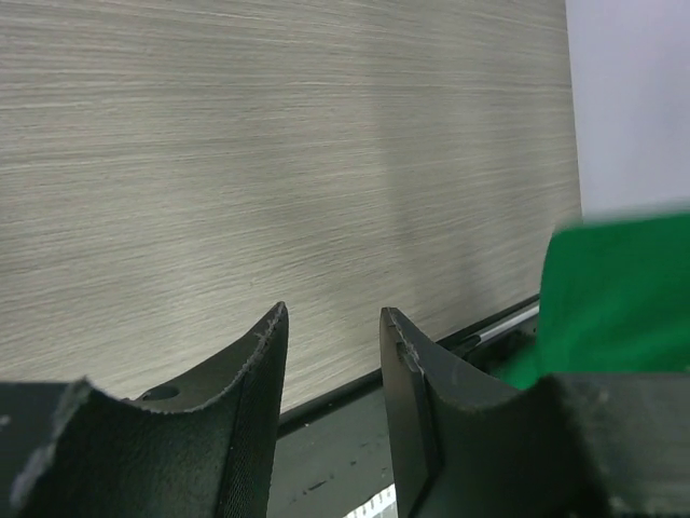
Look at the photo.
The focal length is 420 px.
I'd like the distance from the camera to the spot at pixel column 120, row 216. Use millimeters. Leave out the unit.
291
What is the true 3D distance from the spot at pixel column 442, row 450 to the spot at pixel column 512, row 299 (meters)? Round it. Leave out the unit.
0.56
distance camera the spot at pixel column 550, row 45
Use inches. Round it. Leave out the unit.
25
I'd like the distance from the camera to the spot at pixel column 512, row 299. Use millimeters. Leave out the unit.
578
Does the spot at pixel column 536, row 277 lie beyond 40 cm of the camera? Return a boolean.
true
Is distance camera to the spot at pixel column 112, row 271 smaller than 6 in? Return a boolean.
false
